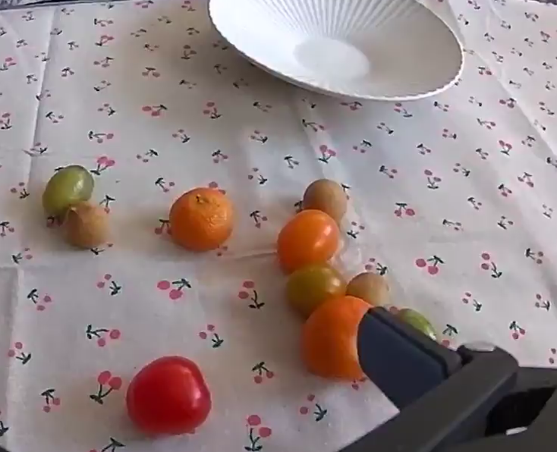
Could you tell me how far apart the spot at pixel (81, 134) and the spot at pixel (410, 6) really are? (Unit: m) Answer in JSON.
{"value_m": 0.323}
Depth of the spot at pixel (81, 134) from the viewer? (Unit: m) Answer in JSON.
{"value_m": 0.379}
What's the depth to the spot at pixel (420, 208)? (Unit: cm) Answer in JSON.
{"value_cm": 37.2}
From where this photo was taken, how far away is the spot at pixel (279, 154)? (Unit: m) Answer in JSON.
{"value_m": 0.389}
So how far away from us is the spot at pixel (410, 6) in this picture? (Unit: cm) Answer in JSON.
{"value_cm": 49.6}
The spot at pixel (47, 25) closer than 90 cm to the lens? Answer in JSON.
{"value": true}
